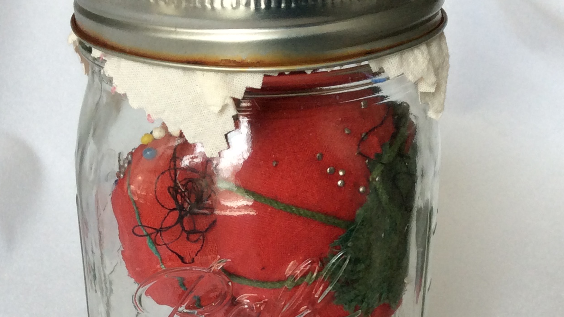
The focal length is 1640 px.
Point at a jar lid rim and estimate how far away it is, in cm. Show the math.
Position in the image: (256, 6)
Edge pixels: (77, 10), (442, 3)
Size in pixels = √((442 − 77)² + (10 − 3)²) = 365 px
Physical size ≈ 8.7 cm
Distance from the camera = focal length × physical size ÷ size in pixels = 1640 × 8.7 ÷ 365 = 39.1 cm
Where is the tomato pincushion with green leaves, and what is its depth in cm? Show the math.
Position in the image: (279, 206)
Edge pixels: (116, 216), (413, 199)
Size in pixels = √((413 − 116)² + (216 − 199)²) = 297 px
Physical size ≈ 7.7 cm
Distance from the camera = focal length × physical size ÷ size in pixels = 1640 × 7.7 ÷ 297 = 42.5 cm
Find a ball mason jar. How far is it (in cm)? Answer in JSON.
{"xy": [258, 238], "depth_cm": 42.1}
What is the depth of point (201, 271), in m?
0.432
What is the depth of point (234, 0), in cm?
38.1
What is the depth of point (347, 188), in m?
0.419
